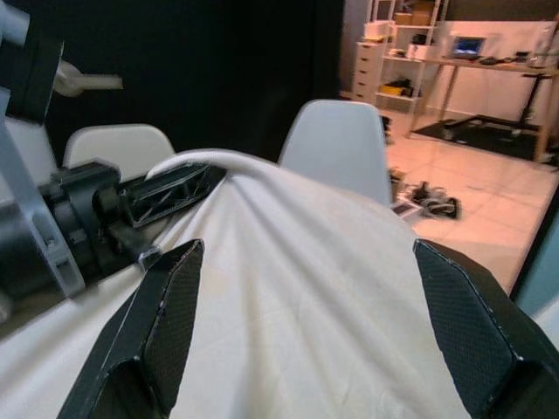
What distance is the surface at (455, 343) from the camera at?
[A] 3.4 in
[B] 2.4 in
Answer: [A]
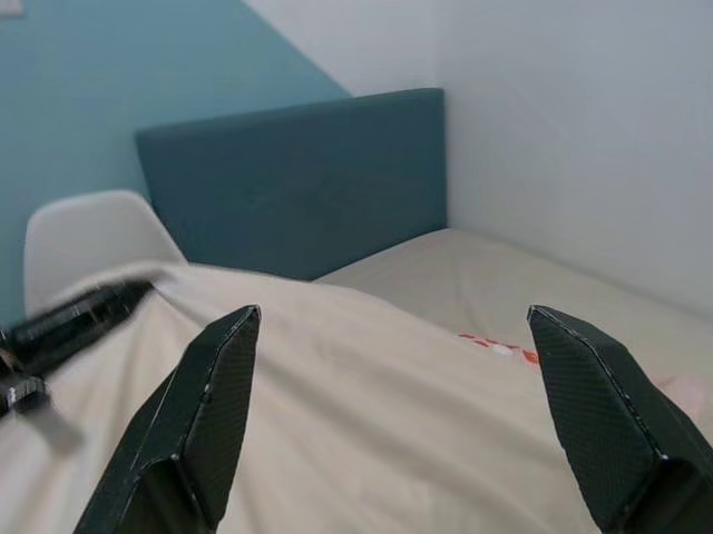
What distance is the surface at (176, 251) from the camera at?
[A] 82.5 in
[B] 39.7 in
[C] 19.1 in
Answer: [B]
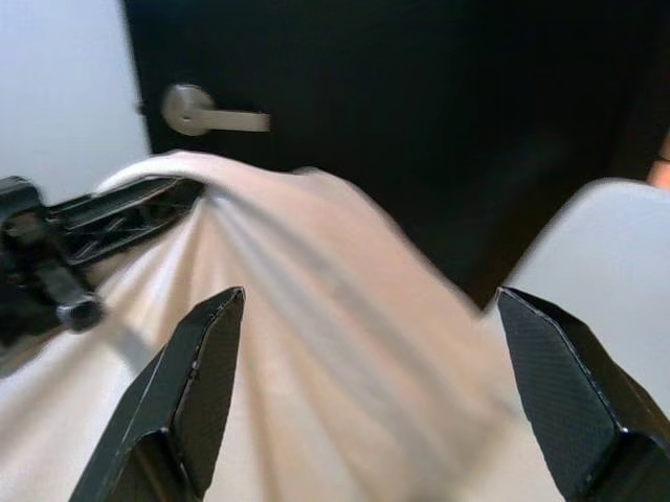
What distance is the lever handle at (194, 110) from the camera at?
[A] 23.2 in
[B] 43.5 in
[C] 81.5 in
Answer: [A]
